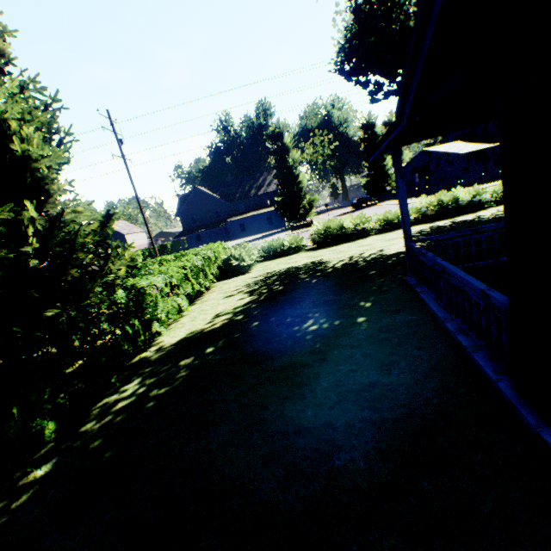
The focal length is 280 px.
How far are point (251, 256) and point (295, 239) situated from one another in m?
3.32

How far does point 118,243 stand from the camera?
7637 millimetres

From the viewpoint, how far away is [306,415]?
152 inches

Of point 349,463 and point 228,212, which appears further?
point 228,212

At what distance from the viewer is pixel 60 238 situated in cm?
671

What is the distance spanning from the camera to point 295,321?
713 cm

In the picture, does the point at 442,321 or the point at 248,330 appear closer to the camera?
the point at 442,321

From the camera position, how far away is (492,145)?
3888 centimetres

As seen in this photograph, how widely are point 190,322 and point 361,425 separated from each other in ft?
22.9

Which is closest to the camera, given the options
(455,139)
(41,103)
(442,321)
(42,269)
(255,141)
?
(442,321)

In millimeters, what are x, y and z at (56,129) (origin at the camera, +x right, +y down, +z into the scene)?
(-6742, -4490, 8477)

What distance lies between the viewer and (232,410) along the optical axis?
435 centimetres

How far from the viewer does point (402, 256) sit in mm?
10789

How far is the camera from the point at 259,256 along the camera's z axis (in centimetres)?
1817

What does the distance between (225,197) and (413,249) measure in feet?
169

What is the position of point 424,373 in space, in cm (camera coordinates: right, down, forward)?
(222, 145, 409)

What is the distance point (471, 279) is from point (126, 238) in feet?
261

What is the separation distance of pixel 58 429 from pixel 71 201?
5435mm

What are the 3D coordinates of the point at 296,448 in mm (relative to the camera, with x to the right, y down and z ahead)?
(258, 2110, 3367)

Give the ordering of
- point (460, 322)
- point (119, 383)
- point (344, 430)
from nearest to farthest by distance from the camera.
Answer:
point (344, 430) < point (460, 322) < point (119, 383)

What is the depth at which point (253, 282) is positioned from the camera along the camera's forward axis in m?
12.6

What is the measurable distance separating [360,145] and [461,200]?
2673 inches

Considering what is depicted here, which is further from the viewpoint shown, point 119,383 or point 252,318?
point 252,318
